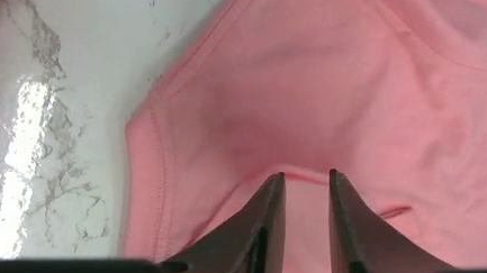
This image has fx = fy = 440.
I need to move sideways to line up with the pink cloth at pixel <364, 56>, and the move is 0.03 metres right.
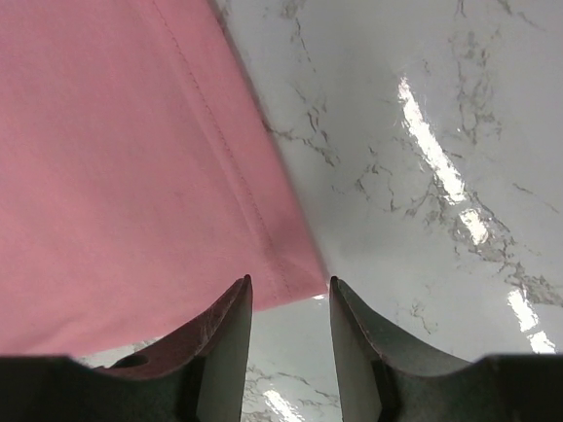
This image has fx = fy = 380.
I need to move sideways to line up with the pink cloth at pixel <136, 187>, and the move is 0.07 metres left.
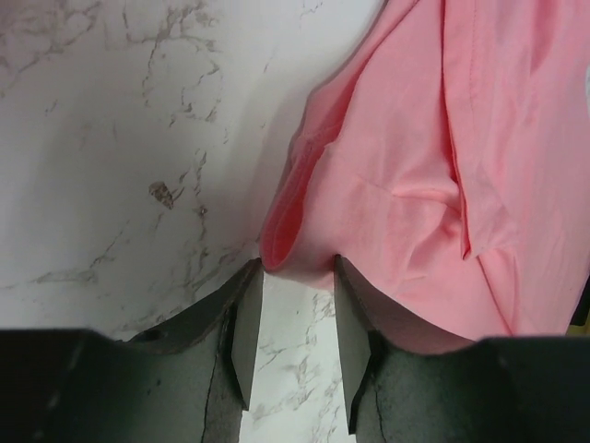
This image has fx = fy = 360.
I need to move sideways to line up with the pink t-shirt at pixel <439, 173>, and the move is 0.08 metres right.
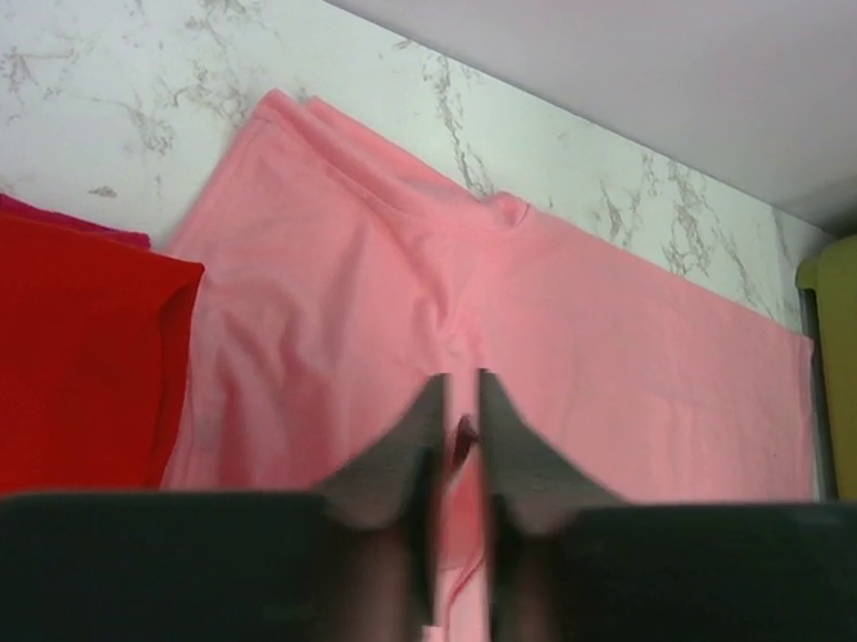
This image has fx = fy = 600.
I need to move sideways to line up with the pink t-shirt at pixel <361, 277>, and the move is 0.06 metres left.
